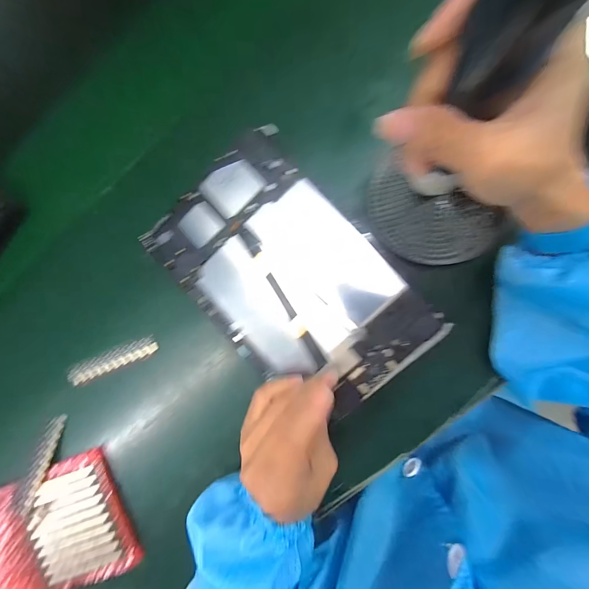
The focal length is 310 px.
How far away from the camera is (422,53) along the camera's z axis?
0.462 feet

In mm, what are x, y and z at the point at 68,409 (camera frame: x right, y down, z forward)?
(-434, 221, 594)

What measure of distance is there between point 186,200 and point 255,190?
0.065m

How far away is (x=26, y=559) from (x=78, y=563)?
0.054 m

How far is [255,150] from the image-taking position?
0.886 feet

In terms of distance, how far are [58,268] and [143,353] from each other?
227mm

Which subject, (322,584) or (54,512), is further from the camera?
(54,512)

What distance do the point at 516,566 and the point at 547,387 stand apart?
13.8cm

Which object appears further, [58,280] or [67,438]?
[67,438]

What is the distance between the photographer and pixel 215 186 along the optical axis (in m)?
0.277

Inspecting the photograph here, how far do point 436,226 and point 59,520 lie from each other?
46.5 cm

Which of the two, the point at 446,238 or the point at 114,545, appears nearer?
the point at 446,238

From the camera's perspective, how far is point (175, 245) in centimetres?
28.1

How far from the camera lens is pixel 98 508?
0.314 meters

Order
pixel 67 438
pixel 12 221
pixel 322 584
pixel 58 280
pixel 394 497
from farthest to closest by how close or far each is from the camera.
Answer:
pixel 67 438 → pixel 58 280 → pixel 12 221 → pixel 394 497 → pixel 322 584

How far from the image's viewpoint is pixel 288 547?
0.233 meters

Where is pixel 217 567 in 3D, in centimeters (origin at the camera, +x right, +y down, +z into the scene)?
(-5.6, 19.9, 22.5)

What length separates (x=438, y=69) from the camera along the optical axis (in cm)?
15.1

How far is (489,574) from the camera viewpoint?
18.4 centimetres

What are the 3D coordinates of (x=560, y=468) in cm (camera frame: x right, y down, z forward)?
(20.5, 13.4, 23.8)

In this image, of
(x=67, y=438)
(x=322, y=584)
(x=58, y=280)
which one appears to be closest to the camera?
(x=322, y=584)

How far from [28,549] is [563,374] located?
20.76 inches

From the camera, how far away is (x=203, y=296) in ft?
0.927
